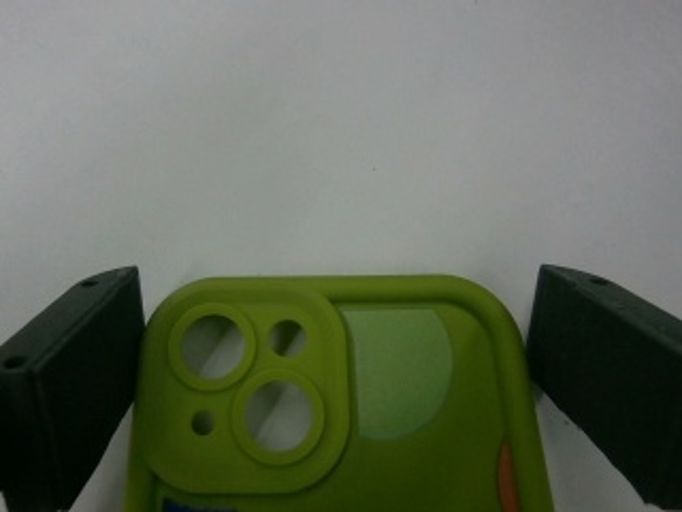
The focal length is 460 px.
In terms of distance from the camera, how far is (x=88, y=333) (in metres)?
0.065

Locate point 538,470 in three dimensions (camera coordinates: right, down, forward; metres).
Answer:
(0.032, 0.035, 0.078)

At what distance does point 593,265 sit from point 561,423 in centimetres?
3.9

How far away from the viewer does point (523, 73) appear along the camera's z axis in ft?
0.452

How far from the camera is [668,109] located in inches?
5.35

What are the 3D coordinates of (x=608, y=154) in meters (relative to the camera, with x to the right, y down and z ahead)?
(0.071, -0.027, 0.129)

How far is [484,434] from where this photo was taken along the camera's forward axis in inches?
3.16

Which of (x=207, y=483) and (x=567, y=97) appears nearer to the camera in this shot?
(x=207, y=483)

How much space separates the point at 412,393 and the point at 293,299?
0.086ft

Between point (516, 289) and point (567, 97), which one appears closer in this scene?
point (516, 289)

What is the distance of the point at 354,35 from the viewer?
14.0 cm

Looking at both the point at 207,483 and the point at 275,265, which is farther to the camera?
the point at 275,265

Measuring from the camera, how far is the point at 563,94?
5.35 inches

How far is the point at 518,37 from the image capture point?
0.143 m

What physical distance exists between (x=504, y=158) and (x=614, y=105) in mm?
38

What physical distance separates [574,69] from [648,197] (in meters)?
0.043

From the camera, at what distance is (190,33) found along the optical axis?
0.137m

